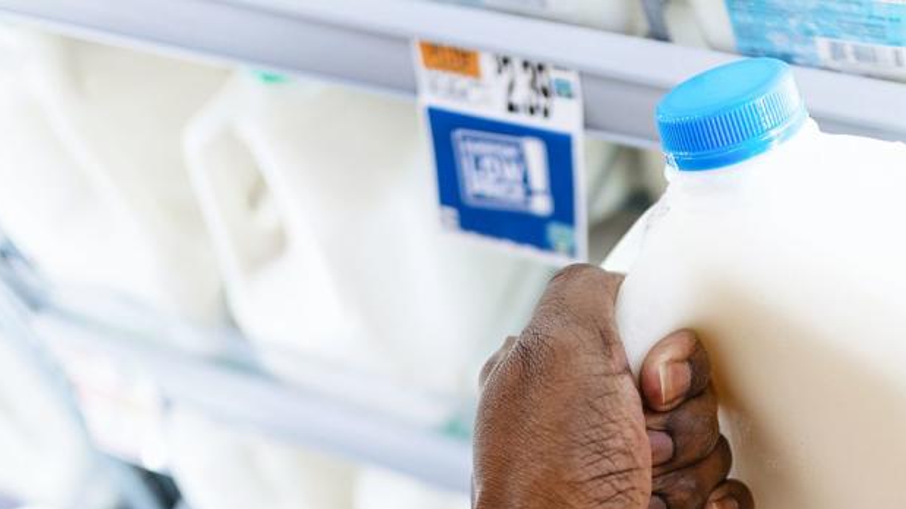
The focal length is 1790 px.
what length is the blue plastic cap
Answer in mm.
approximately 42 mm
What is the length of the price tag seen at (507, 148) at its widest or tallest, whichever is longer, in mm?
approximately 92 mm
